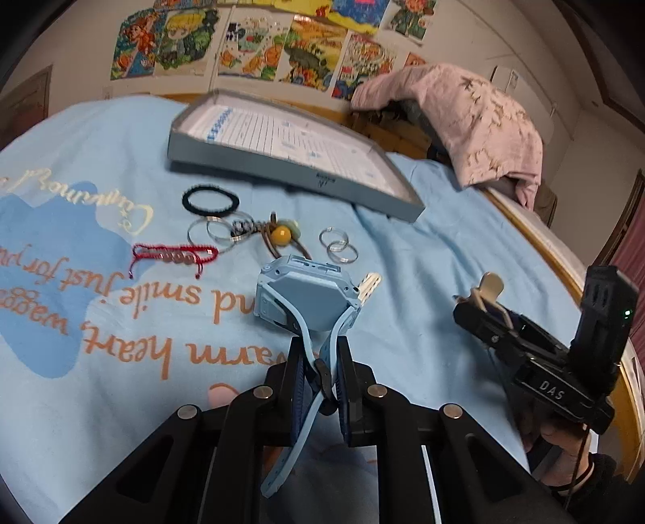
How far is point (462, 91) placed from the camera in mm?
430

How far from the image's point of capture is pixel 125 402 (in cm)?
7.9

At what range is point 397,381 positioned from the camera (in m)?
0.144

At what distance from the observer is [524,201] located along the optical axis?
0.618 meters

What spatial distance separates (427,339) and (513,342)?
70mm

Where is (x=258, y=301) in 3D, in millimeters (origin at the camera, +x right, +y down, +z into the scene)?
(-32, 11, 129)

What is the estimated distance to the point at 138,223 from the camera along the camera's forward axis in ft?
0.546

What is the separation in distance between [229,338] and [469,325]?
0.159 m

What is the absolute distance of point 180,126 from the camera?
226mm

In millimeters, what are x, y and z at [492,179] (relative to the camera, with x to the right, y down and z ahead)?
(403, -238, 442)

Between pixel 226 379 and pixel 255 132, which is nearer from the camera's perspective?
pixel 226 379

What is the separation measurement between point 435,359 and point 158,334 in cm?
18.4

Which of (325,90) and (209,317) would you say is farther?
(325,90)

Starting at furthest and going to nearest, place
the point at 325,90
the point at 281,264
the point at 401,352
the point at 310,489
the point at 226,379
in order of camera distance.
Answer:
the point at 325,90
the point at 401,352
the point at 281,264
the point at 226,379
the point at 310,489

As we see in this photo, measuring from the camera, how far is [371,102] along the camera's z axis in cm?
79.0

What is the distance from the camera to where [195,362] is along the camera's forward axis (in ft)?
0.361

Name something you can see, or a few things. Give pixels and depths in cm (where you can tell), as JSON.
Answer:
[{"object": "grey tray", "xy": [298, 177], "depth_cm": 25.7}, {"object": "light blue watch", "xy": [306, 300], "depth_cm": 12.9}, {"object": "printed sheet", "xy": [101, 323]}, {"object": "red cord bracelet", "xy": [173, 254]}, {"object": "yellow-bead tie", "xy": [280, 236]}, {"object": "black hair tie", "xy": [210, 200]}]

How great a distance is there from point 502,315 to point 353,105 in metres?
1.060
